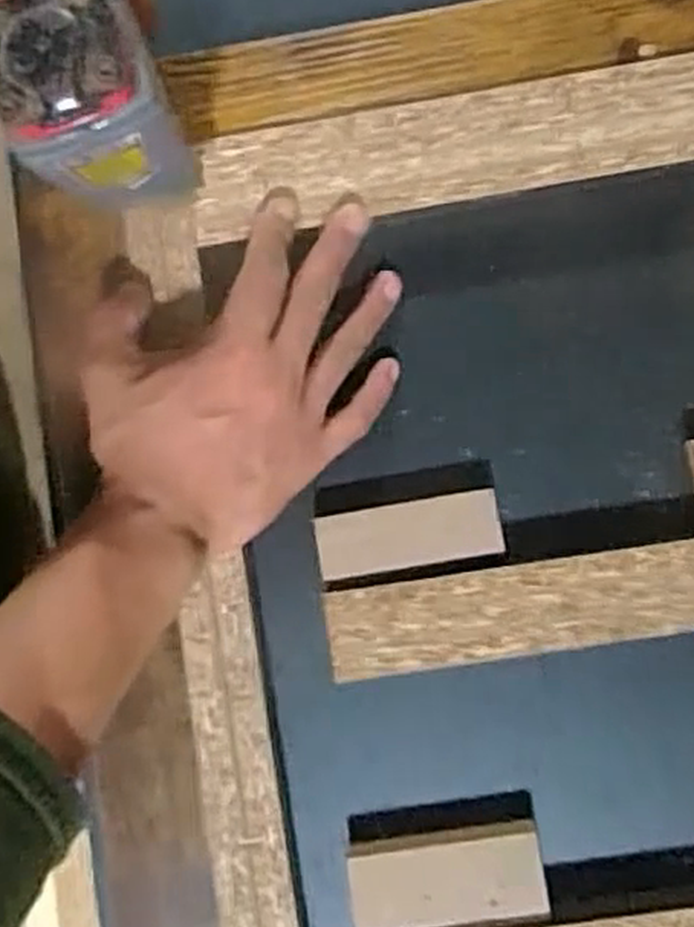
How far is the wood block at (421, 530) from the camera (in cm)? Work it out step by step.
Edges: (317, 552), (500, 520)
Actual size ≈ 8.1 cm
Size in the image = √((500 − 317)² + (552 − 520)²) = 186 px
Focal length ≈ 940 px
Depth = focal length × actual size ÷ size in the image = 940 × 8.1 ÷ 186 = 40.9 cm
